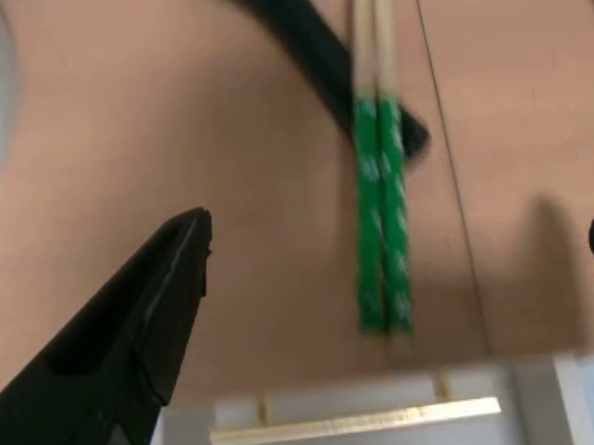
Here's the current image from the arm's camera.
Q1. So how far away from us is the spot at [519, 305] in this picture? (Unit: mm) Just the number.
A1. 157

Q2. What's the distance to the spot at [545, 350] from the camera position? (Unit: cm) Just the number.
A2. 15.1

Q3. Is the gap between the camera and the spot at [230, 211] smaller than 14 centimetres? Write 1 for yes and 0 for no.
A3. 0

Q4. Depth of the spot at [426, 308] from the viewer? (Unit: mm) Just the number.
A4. 161

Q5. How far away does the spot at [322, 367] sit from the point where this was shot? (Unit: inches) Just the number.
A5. 6.3

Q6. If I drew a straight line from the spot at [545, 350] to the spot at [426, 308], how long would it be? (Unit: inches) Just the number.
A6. 1.6

